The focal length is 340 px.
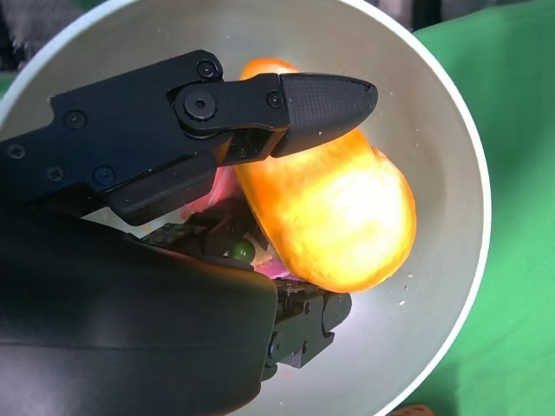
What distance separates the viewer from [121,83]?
0.07 meters

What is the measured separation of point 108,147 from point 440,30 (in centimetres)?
21.5

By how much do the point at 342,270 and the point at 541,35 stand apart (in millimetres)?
218

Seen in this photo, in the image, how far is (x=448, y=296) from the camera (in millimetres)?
172

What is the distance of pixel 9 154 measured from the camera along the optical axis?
60 mm

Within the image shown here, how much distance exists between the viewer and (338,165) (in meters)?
0.12

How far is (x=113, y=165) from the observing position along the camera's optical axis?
0.218 feet

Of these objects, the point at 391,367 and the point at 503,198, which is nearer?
the point at 391,367

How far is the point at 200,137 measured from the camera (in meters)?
0.08

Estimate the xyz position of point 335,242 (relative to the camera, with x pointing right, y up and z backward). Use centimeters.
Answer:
(2.0, -1.3, -12.6)

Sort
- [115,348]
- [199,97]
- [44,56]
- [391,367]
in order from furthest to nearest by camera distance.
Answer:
1. [391,367]
2. [44,56]
3. [199,97]
4. [115,348]

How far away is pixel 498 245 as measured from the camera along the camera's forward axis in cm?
23.9

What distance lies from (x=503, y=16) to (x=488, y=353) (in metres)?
0.24

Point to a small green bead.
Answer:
(242, 253)

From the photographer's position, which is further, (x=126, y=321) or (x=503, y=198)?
(x=503, y=198)

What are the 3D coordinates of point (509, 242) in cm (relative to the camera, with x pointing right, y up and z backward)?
(16.4, -2.6, -24.0)

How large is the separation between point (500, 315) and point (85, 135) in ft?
0.95

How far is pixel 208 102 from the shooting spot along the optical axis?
0.07 meters
